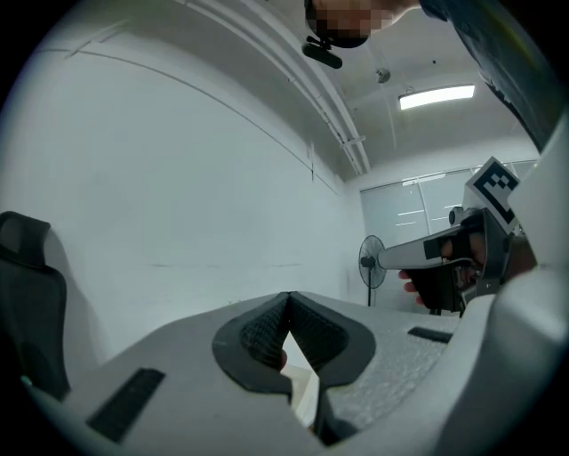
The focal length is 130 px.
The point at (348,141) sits 1.71 meters from the camera.
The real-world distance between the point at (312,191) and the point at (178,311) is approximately 1.56 meters.
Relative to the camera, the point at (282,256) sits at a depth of 1.01 meters.
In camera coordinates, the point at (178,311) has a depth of 0.45 meters.
